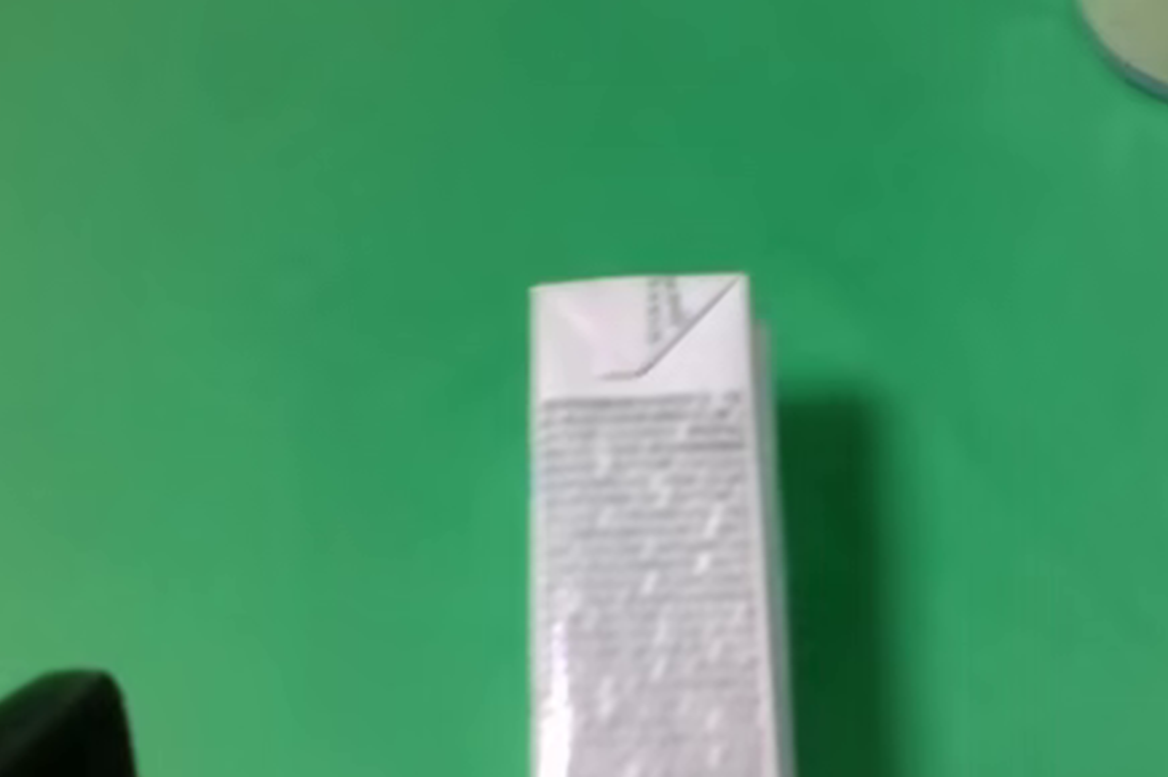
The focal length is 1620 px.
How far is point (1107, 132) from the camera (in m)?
0.39
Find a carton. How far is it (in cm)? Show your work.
Position in the image: (654, 574)
Edge pixels: (531, 580), (780, 580)
Size in pixels = 780 - 531 = 249 px
True size ≈ 4.3 cm
Depth = focal length * true size / size in pixels = 1620 * 4.3 / 249 = 28.0 cm
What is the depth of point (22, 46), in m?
0.41
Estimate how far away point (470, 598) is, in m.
0.35
